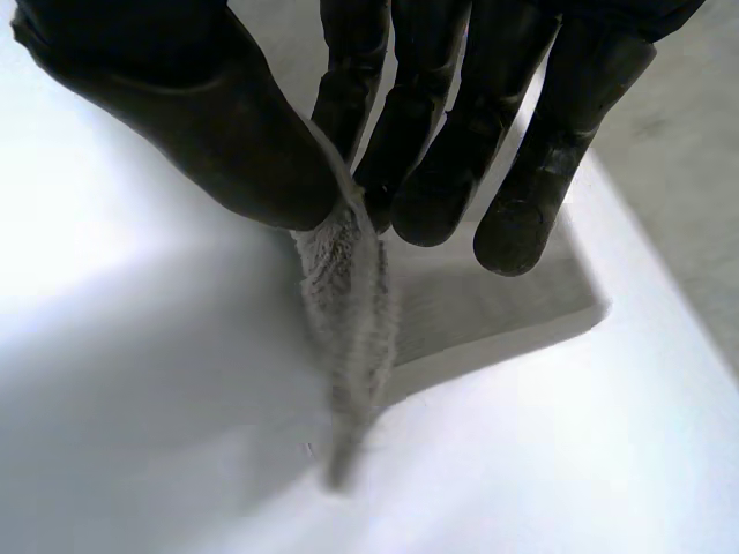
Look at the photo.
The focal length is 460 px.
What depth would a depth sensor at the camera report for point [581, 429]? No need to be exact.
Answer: 33 centimeters.
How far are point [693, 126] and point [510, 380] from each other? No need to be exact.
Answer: 42 centimeters.
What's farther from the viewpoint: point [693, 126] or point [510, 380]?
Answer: Point [693, 126].
